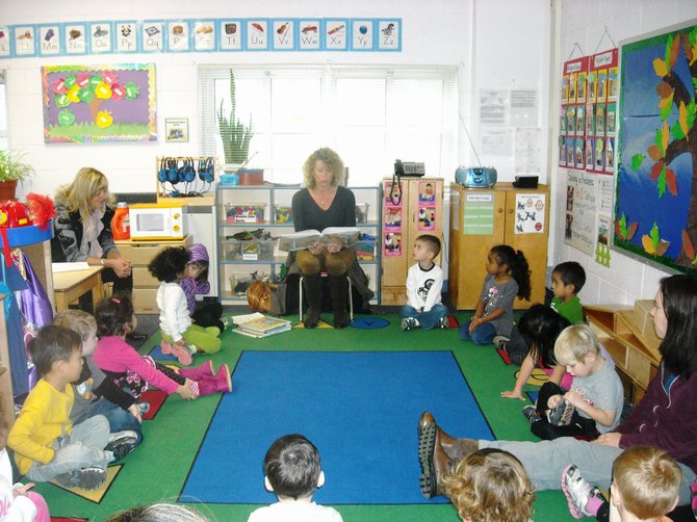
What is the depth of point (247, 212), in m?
6.559
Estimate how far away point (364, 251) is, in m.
6.562
